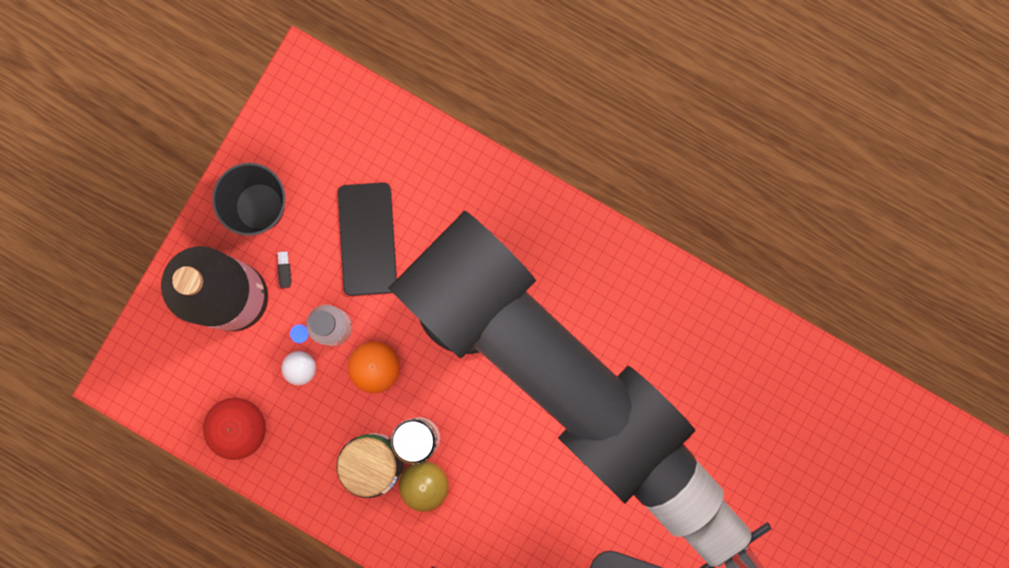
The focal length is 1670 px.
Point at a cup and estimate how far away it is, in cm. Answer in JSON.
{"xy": [249, 199], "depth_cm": 211.3}
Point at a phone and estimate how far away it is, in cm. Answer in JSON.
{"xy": [366, 238], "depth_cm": 210.5}
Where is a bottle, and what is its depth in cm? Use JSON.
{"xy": [329, 325], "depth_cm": 197.7}
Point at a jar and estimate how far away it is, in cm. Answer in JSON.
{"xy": [368, 465], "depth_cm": 198.5}
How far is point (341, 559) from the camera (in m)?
3.01
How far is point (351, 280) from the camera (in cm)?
210.2
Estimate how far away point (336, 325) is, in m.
2.00
